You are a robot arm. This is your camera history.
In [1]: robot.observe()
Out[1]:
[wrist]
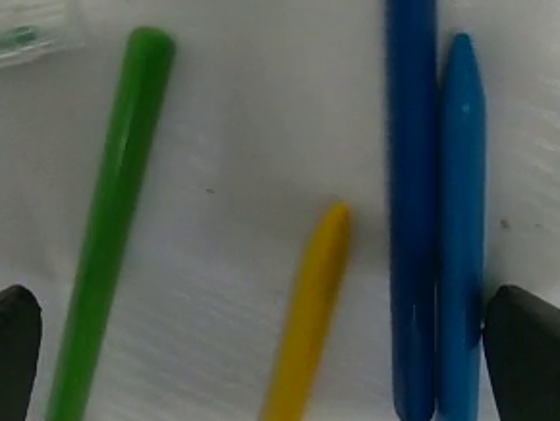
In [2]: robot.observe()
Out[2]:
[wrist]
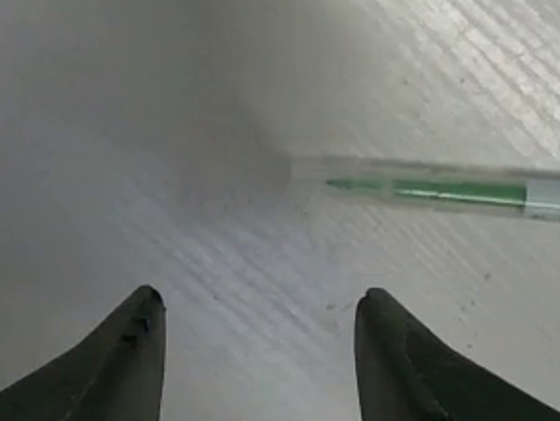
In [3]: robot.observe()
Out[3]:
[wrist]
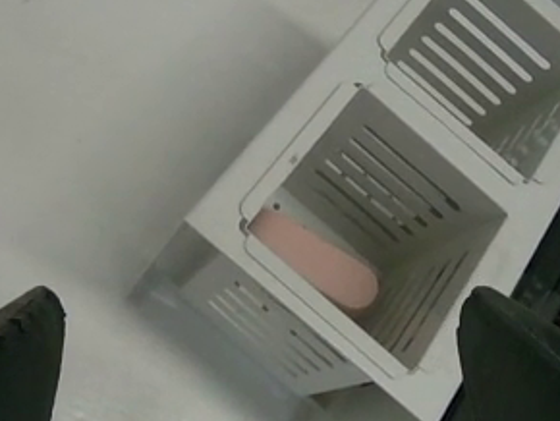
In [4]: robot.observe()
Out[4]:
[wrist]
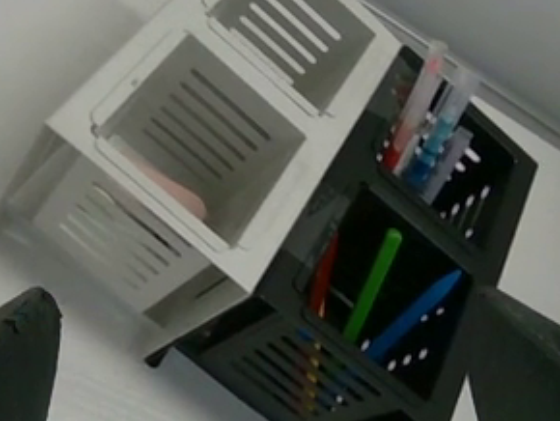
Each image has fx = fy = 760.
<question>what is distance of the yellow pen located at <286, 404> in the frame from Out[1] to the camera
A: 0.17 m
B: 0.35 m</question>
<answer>A</answer>
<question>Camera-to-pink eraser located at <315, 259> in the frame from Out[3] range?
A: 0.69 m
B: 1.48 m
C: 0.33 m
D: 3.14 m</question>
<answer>C</answer>
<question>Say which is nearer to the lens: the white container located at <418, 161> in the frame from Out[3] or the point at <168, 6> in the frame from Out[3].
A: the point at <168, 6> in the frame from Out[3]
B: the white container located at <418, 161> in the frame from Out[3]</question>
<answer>B</answer>
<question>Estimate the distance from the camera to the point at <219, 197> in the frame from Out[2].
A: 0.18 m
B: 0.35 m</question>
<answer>A</answer>
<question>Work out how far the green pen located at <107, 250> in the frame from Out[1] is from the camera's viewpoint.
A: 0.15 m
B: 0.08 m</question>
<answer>A</answer>
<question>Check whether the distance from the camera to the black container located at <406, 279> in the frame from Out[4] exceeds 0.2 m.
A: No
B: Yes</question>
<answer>B</answer>
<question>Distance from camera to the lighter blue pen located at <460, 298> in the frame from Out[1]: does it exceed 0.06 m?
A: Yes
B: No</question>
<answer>A</answer>
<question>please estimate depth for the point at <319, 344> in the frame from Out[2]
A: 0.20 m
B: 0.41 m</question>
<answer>A</answer>
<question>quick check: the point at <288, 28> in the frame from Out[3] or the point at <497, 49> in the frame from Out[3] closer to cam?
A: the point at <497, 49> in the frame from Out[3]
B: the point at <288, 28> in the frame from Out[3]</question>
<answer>A</answer>
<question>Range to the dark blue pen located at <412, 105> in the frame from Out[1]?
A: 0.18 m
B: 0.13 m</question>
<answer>B</answer>
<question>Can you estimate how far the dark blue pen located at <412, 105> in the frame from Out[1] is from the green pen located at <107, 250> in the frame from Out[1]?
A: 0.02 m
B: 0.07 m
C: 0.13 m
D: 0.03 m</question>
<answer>B</answer>
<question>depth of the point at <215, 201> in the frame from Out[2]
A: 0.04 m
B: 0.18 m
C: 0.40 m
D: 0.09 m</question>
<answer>B</answer>
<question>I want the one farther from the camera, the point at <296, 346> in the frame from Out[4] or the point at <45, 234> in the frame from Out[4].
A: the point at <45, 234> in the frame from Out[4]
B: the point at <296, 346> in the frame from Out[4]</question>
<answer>A</answer>
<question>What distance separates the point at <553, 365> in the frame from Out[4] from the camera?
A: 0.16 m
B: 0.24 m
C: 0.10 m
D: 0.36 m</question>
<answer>C</answer>
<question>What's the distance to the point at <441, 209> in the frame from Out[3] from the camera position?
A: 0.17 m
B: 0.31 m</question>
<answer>B</answer>
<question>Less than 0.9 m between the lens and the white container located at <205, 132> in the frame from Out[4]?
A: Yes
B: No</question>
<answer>A</answer>
